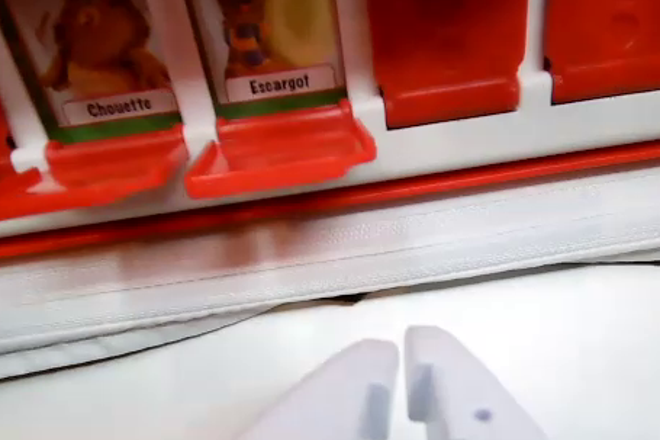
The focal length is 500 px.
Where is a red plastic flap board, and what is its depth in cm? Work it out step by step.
Location: (448, 23)
Edges: (373, 45), (524, 45)
Span in the image = 524 − 373 = 151 px
Real span ≈ 2.8 cm
Distance = focal length × real span / span in the image = 500 × 2.8 / 151 = 9.3 cm
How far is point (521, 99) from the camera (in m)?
0.10
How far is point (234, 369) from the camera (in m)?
0.12
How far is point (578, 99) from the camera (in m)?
0.10
